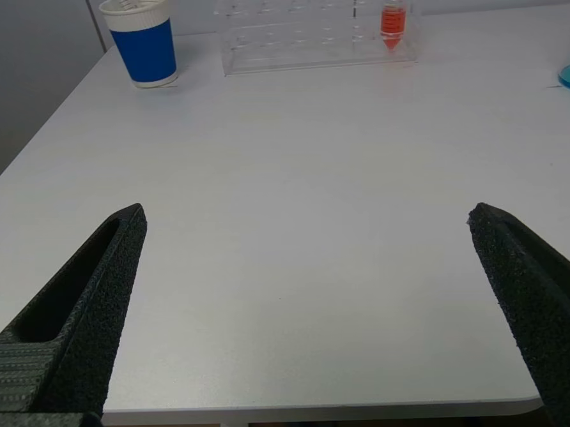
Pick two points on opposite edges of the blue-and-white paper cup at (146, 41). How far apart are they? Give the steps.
Actual size ≈ 6.8 cm
Endpoints: (115, 45), (172, 38)
Size in the image = √((172 − 115)² + (45 − 38)²) = 57 px
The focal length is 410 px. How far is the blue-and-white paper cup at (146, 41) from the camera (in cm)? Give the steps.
Distance from the camera = focal length × actual size / size in the image = 410 × 6.8 / 57 = 48.9 cm
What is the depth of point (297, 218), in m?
0.315
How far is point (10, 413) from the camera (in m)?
0.062
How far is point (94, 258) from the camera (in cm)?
9.6
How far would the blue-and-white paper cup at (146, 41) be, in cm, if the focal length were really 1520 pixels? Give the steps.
Distance from the camera = focal length × actual size / size in the image = 1520 × 6.8 / 57 = 181.3 cm
